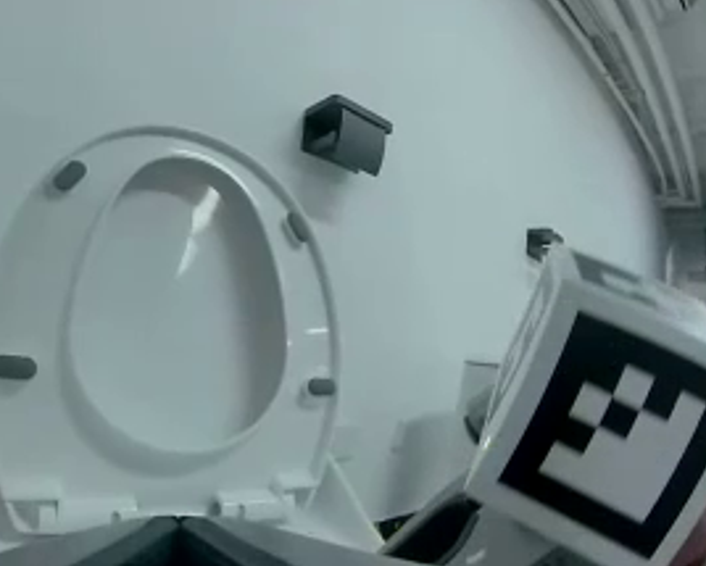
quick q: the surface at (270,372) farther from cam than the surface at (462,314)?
No.

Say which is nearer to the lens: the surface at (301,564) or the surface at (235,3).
The surface at (301,564).

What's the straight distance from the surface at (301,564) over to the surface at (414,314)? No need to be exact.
108 centimeters.

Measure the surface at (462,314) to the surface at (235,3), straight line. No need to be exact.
105 centimeters.

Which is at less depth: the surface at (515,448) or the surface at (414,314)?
The surface at (515,448).

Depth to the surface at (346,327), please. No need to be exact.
96 centimeters.

